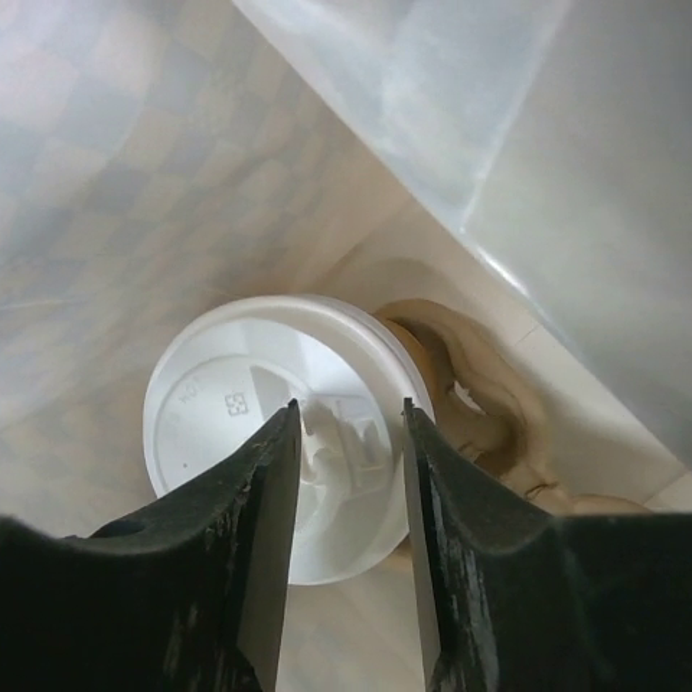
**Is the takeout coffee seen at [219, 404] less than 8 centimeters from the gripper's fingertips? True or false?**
True

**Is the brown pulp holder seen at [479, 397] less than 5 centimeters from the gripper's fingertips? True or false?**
False

